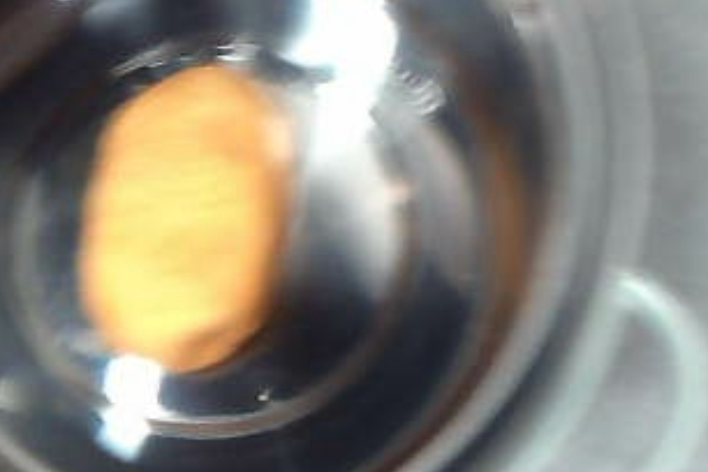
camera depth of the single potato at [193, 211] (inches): 11.3
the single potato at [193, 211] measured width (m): 0.054
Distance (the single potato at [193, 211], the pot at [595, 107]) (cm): 11.3
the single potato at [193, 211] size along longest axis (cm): 8.8
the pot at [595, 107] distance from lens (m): 0.277
